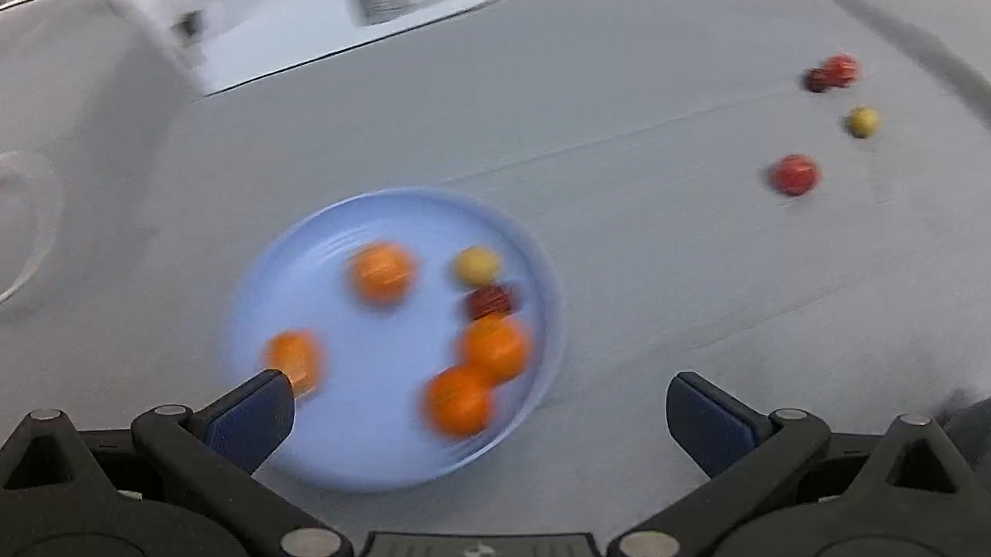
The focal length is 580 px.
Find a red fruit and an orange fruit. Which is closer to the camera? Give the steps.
Red fruit: at (795, 173), depth ≈ 36.6 cm
Orange fruit: at (494, 344), depth ≈ 30.0 cm
Compare the depths: 30.0 < 36.6
Closer to the camera: orange fruit
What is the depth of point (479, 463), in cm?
28.5
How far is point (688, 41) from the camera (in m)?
0.489
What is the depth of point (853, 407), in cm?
27.5
